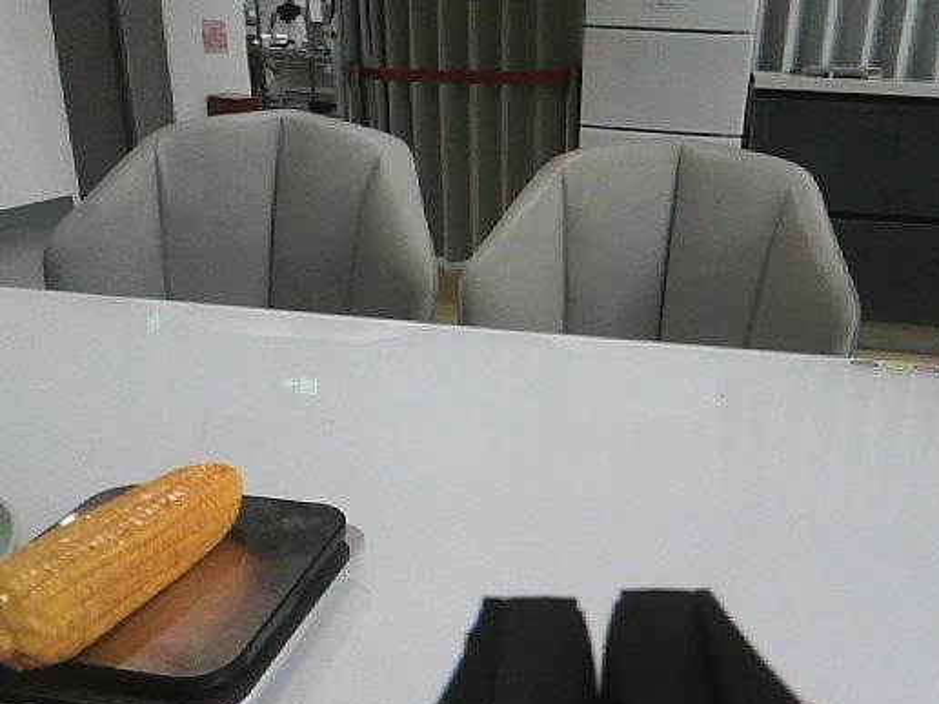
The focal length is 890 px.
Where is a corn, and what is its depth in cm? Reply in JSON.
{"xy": [99, 564], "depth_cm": 35.7}
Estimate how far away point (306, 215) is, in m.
1.188
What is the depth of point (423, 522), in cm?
53.3
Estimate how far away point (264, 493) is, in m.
0.559
